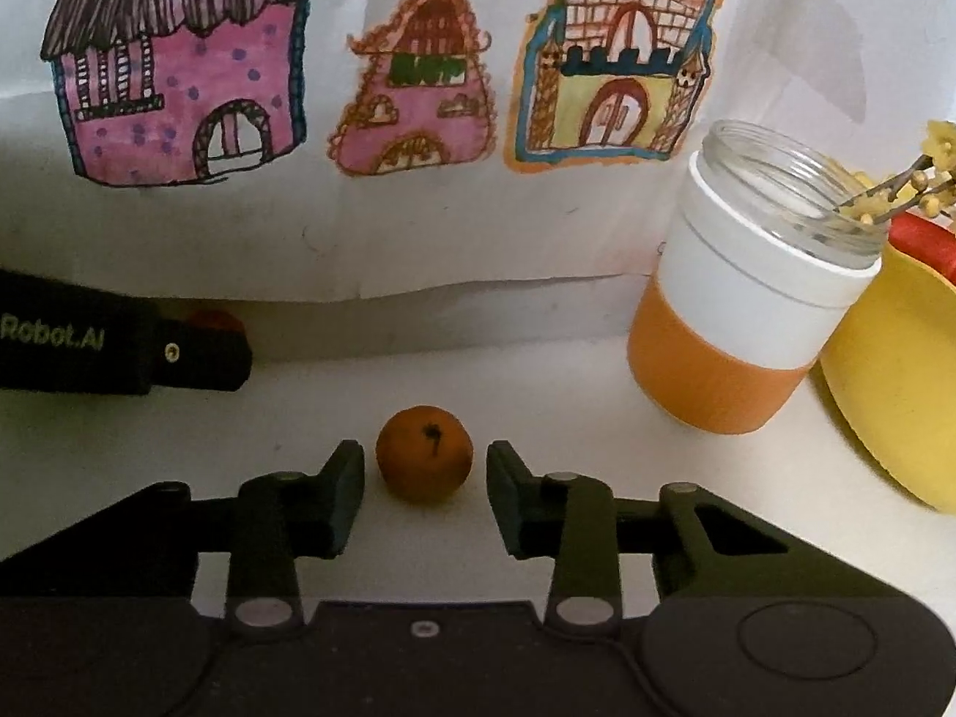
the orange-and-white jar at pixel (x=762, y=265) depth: 0.150 m
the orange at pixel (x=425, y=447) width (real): 0.029 m
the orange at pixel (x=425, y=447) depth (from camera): 0.157 m
